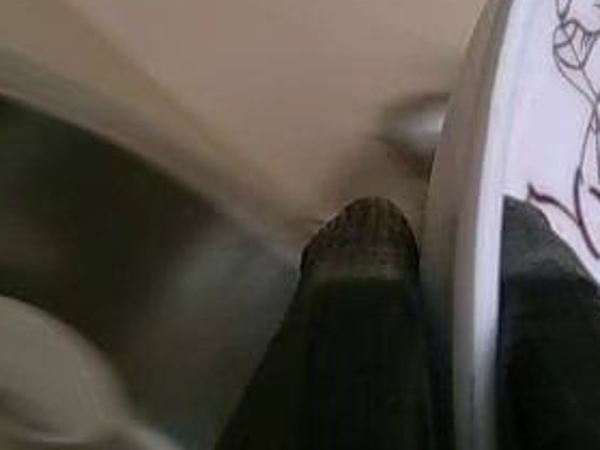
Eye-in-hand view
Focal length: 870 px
Q: Is it more than 4 cm from the camera to pixel (373, 315)? Write 1 for yes and 0 for no.
A: 1
Q: Is it more than 26 cm from the camera to pixel (560, 110)? Write 1 for yes and 0 for no.
A: 0
Q: Is it more than 10 cm from the camera to pixel (570, 367)? Write 1 for yes and 0 for no.
A: 0
Q: Is it more than 7 cm from the camera to pixel (581, 244)? Write 1 for yes and 0 for no.
A: 1
Q: Is it more than 20 cm from the camera to pixel (577, 287)? Write 1 for yes and 0 for no.
A: 0
Q: Is it more than 20 cm from the camera to pixel (500, 76)? Write 1 for yes and 0 for no.
A: 0
Q: I need to know: is pixel (497, 130) over 5 cm from the camera? Write 1 for yes and 0 for no.
A: 1
